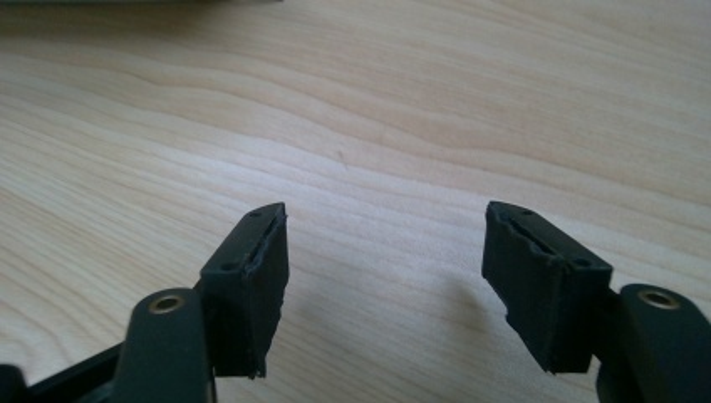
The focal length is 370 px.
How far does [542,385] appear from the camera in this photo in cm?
10.0

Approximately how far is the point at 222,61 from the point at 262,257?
0.136 metres

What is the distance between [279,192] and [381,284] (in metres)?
0.051

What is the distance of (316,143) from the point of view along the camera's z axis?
0.147 meters

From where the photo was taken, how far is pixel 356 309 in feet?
0.368

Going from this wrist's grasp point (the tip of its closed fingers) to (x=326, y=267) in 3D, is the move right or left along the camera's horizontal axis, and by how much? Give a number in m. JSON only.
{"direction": "left", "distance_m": 0.018}

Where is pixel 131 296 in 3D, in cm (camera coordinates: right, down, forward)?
(-7.1, 3.0, 11.5)

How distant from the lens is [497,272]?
0.309 feet

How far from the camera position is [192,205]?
133 mm

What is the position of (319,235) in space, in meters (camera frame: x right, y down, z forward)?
(-0.012, 0.012, 0.125)

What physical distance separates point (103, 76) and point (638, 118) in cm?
24.0

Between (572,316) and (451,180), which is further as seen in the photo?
(451,180)

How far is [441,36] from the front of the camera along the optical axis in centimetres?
18.2

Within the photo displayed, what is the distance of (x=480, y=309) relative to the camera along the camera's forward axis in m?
0.112

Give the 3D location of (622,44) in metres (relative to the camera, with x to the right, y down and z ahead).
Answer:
(0.131, -0.077, 0.177)

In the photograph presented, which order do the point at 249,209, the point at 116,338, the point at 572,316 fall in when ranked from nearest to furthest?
the point at 572,316 → the point at 116,338 → the point at 249,209

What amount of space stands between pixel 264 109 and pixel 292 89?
17mm

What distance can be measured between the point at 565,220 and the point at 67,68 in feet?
0.751

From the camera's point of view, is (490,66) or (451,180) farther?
(490,66)

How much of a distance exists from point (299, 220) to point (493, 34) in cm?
13.9

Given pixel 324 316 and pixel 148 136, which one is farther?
pixel 148 136

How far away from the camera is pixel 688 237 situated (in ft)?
0.405

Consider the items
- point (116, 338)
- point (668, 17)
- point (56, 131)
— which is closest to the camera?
point (116, 338)

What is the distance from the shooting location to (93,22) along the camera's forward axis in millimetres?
193

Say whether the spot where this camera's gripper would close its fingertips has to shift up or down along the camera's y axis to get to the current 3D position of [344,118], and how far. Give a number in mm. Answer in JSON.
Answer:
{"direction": "up", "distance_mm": 41}

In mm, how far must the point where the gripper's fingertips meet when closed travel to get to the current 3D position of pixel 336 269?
23

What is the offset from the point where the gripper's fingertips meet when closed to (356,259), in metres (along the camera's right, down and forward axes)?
(-0.008, 0.013, 0.009)
